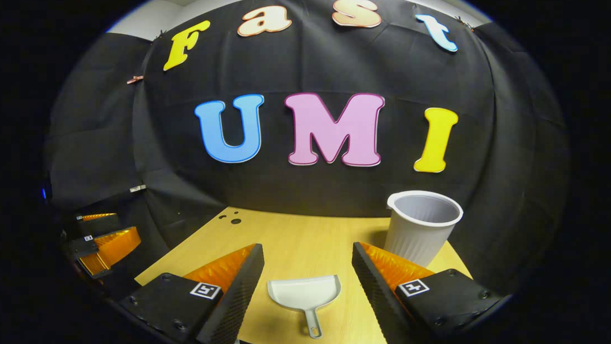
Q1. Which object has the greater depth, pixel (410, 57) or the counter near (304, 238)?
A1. counter near (304, 238)

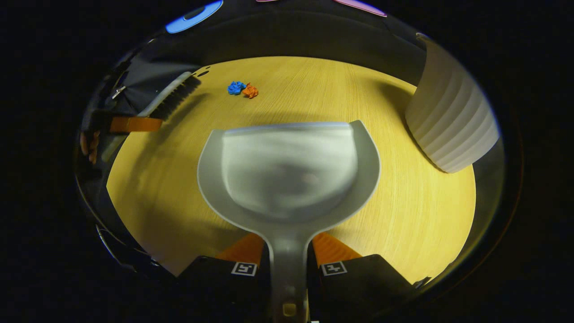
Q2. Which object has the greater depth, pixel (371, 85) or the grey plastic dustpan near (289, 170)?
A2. pixel (371, 85)

